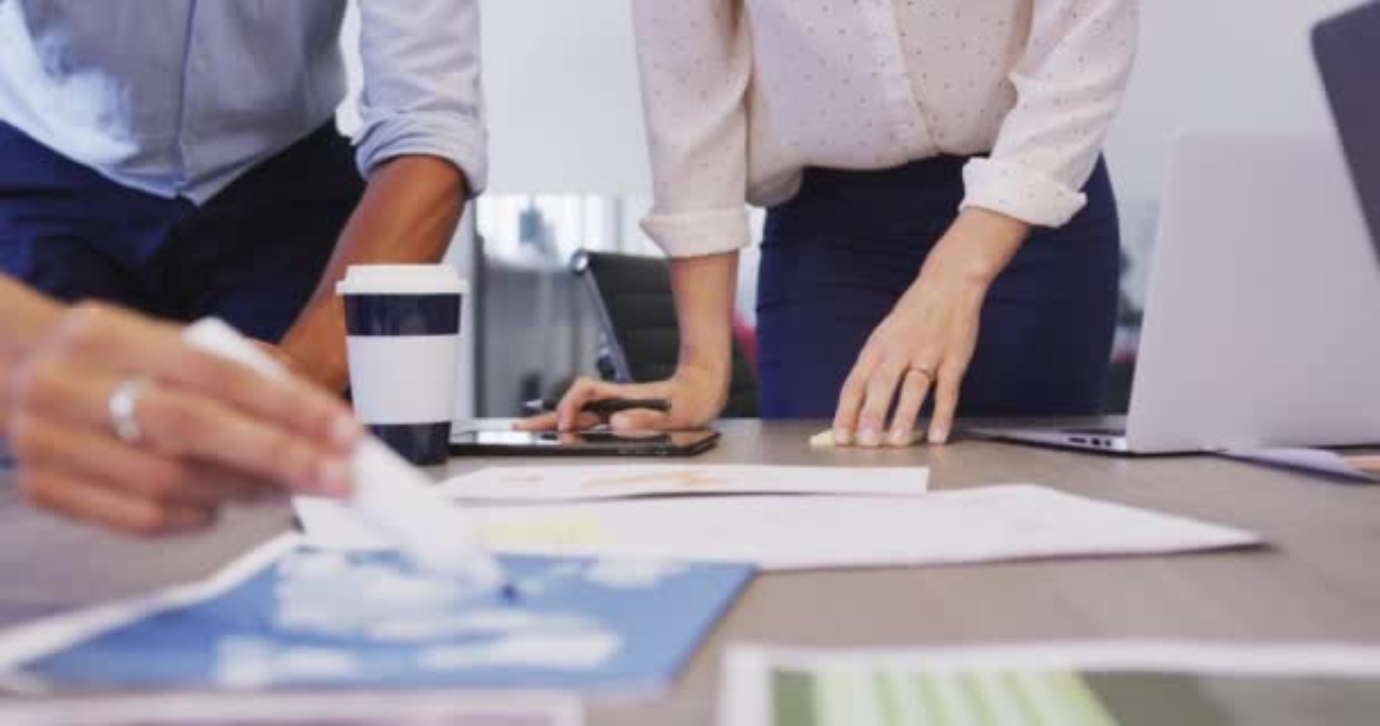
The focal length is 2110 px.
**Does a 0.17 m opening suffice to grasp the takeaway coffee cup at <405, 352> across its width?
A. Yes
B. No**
A

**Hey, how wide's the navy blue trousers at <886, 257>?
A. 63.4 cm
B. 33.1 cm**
B

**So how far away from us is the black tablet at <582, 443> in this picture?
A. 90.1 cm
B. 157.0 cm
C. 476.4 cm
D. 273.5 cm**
B

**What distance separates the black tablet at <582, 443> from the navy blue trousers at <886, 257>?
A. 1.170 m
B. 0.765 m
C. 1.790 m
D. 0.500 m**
D

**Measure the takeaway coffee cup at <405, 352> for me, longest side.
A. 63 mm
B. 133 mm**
B

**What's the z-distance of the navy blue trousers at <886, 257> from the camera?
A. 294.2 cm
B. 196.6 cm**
B

